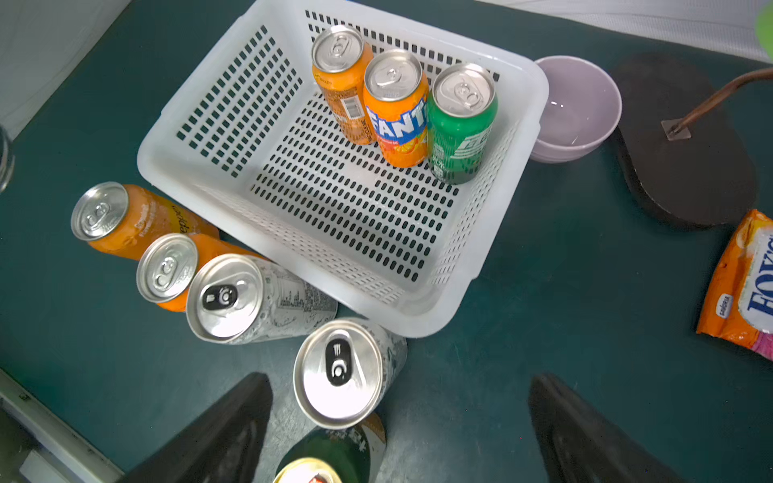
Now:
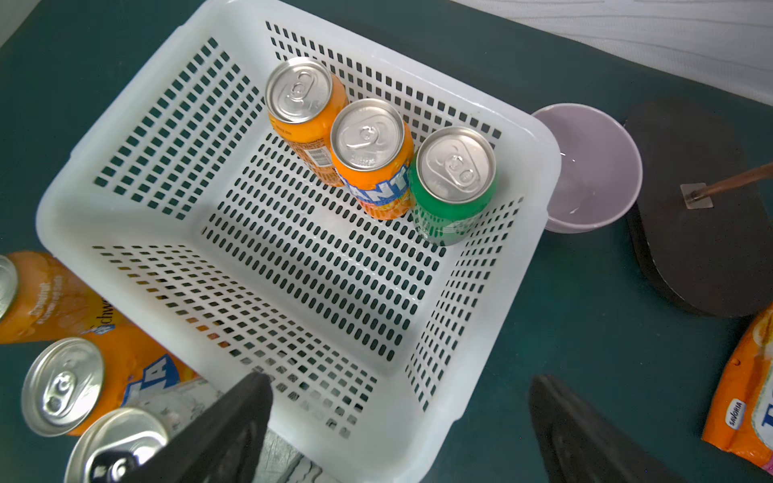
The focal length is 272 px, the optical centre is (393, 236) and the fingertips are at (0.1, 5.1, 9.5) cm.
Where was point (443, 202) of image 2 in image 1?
[454, 117]
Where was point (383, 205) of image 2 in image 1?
[404, 144]
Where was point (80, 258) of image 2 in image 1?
[172, 186]
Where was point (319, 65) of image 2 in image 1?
[353, 31]
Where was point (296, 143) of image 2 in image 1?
[335, 92]
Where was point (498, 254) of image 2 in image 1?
[500, 164]
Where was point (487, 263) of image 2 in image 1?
[492, 173]
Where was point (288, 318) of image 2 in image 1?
[327, 251]
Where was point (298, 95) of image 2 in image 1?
[337, 52]
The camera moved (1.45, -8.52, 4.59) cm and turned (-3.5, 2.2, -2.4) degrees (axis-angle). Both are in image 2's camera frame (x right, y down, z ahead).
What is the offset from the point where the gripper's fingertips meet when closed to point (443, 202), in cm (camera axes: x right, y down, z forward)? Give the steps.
Same point in image 1: (454, 117)
Lens distortion: small, but non-square pixels can throw off triangulation
Depth by eye ≈ 18.6 cm
Right of the camera = (x - centre x) × depth / focal length = (443 - 393) × 18.6 / 272 = 3.4 cm
Down from the camera = (y - centre y) × depth / focal length = (202 - 236) × 18.6 / 272 = -2.3 cm
Offset = (right, down, depth) - fingertips = (3.4, -2.3, 18.6) - (0.1, 5.1, 9.5) = (3.3, -7.4, 9.1) cm
Between the fingers? no
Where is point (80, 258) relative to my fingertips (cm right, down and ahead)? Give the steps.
Same point in image 1: (172, 186)
Lens distortion: small
Without the rotation = (172, 186) rotated by (3.5, -2.2, 2.4) degrees = (153, 157)
Parallax in y = 157 - 258 = -101 px
Pixels from centre = 157 - 236 = -79 px
Depth = (focal length × move down - pixels from centre × move ahead) / parallax = (272 × (-8.52) - (-79) × 4.59) / (-101) = (-2317.44 - (-362.61)) / (-101) = -1954.83 / (-101) = 19.4 cm
Right of the camera ≈ -22.5 cm
Down from the camera ≈ 1.5 cm
Offset = (right, down, depth) - fingertips = (-22.5, 1.5, 19.4) - (0.1, 5.1, 9.5) = (-22.6, -3.6, 9.9) cm
Between the fingers? no
